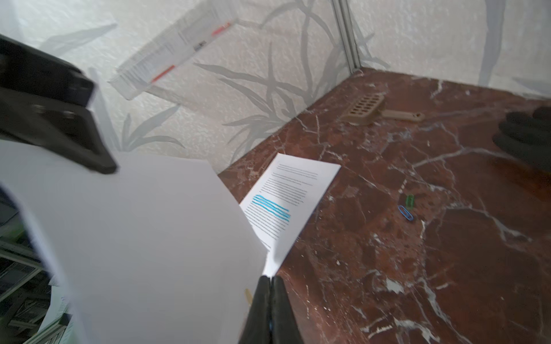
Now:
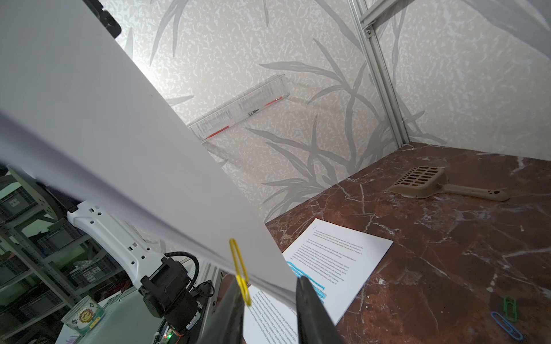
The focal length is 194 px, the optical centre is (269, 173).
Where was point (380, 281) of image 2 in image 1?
[330, 198]
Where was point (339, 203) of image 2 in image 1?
[297, 136]
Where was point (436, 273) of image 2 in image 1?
[369, 185]
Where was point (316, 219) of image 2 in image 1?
[278, 154]
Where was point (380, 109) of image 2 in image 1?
[335, 30]
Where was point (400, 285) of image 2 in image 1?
[344, 199]
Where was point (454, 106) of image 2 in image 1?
[399, 28]
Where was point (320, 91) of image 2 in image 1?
[272, 11]
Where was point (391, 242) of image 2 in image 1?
[339, 166]
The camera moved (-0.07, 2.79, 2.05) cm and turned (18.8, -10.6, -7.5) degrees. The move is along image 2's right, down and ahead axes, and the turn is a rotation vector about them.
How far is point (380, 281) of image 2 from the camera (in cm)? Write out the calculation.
Same point in image 1: (330, 198)
Lens distortion: small, but non-square pixels can throw off triangulation
Depth by eye ≈ 31.5 cm
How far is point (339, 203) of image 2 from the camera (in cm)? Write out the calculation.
Same point in image 1: (297, 136)
Lens distortion: small
Without the rotation = (297, 136) rotated by (-18.8, 10.6, 7.5) degrees = (336, 207)
Shift in y = 207 - 203 = 4 px, too small to triangulate
Depth by eye ≈ 56.4 cm
